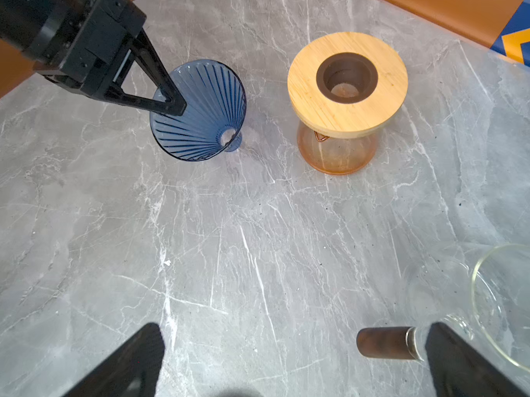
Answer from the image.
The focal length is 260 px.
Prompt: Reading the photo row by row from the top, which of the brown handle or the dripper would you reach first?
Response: The dripper

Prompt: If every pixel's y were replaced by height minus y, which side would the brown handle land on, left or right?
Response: Right

